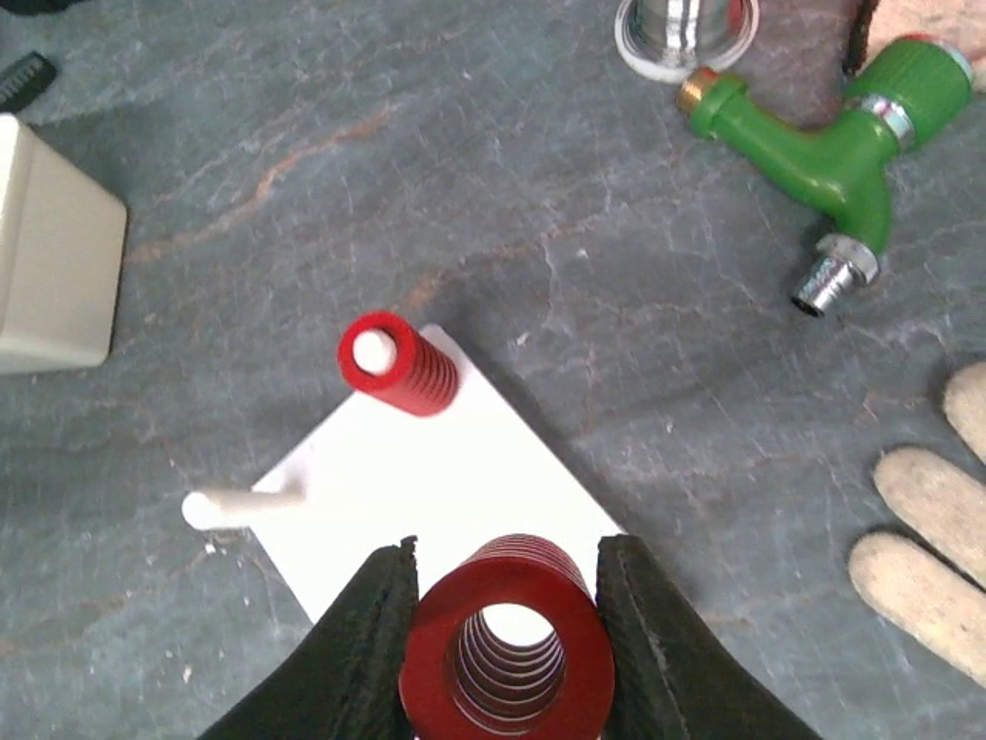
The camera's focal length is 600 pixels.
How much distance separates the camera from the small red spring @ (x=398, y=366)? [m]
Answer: 0.204 m
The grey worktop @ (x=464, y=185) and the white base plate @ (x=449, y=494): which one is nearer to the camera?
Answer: The white base plate
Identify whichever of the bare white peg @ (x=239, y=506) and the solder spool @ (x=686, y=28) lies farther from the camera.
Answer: The solder spool
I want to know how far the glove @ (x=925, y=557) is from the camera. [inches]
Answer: 8.1 in
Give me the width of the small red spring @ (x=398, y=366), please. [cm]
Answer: 2.7 cm
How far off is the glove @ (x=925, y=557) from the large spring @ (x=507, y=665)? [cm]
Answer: 18.8 cm
